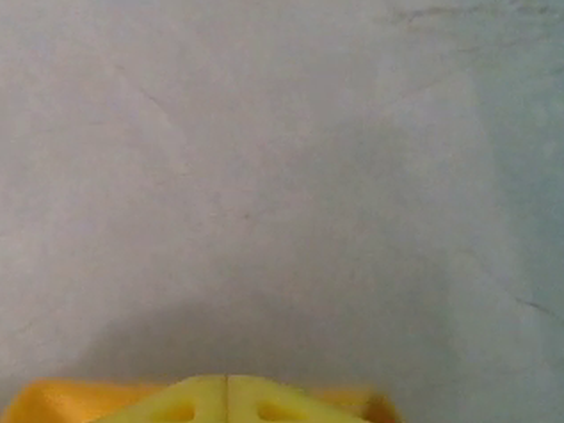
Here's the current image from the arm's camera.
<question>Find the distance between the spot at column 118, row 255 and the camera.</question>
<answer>approx. 178 mm</answer>
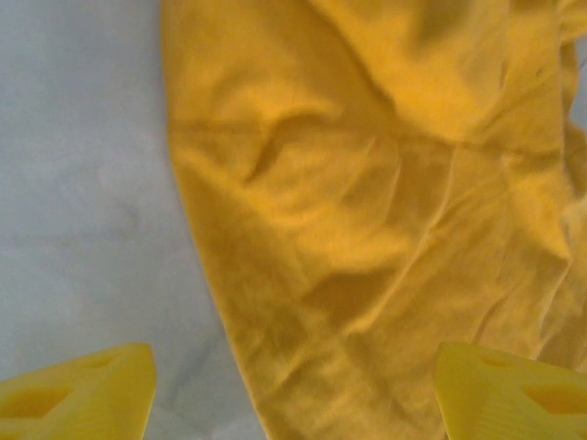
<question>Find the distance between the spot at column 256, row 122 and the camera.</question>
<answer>approx. 120 mm</answer>
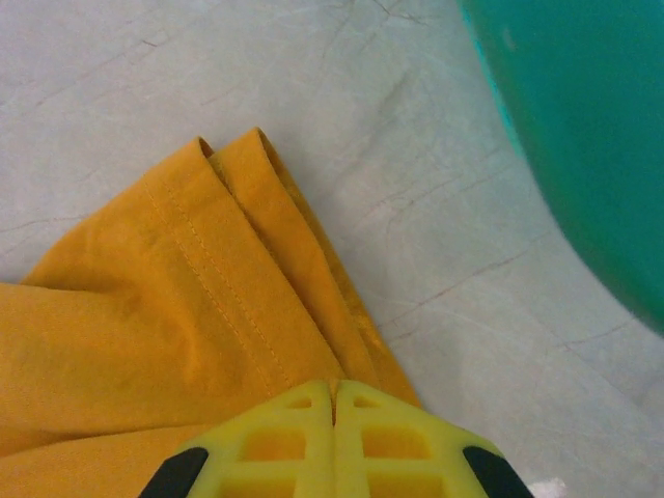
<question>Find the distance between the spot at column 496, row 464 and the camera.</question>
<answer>approx. 58 mm</answer>
